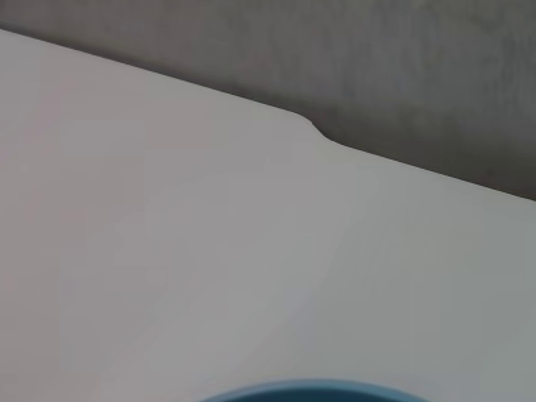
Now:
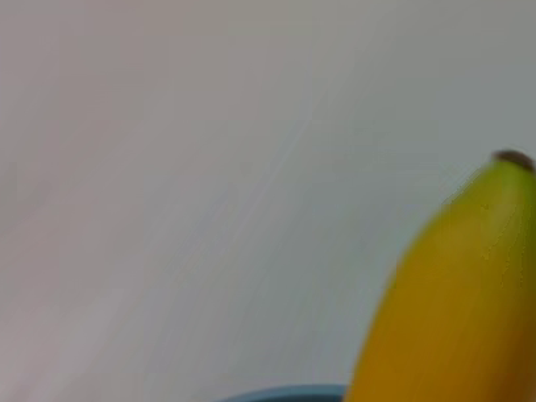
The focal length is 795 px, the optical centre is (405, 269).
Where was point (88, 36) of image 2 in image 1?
[97, 157]
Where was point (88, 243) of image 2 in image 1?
[56, 334]
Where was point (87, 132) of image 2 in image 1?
[77, 238]
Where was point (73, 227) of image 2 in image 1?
[44, 317]
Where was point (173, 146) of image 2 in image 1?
[153, 271]
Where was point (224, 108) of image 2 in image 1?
[207, 251]
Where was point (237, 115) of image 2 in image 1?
[217, 259]
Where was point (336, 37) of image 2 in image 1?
[317, 219]
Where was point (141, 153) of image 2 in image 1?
[123, 269]
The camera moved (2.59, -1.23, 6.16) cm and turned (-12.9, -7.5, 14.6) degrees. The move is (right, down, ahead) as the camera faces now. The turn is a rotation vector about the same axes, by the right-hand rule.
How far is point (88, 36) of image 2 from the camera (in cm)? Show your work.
Same point in image 1: (97, 157)
Lens distortion: small
Without the rotation = (97, 157) rotated by (12.9, 7.5, -14.6) degrees = (159, 47)
Parallax in x = 159 - 88 = 71 px
Pixels from centre = 159 - 405 = -246 px
Depth = (focal length × move right - pixels from centre × move ahead) / parallax = (795 × 2.59 - (-246) × 6.16) / 71 = (2059.05 - (-1515.36)) / 71 = 3574.41 / 71 = 50.3 cm
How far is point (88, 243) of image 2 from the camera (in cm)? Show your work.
Same point in image 1: (56, 334)
Lens distortion: small
Without the rotation = (56, 334) rotated by (12.9, 7.5, -14.6) degrees = (178, 226)
Parallax in x = 178 - 88 = 90 px
Pixels from centre = 178 - 405 = -227 px
Depth = (focal length × move right - pixels from centre × move ahead) / parallax = (795 × 2.59 - (-227) × 6.16) / 90 = (2059.05 - (-1398.32)) / 90 = 3457.37 / 90 = 38.4 cm
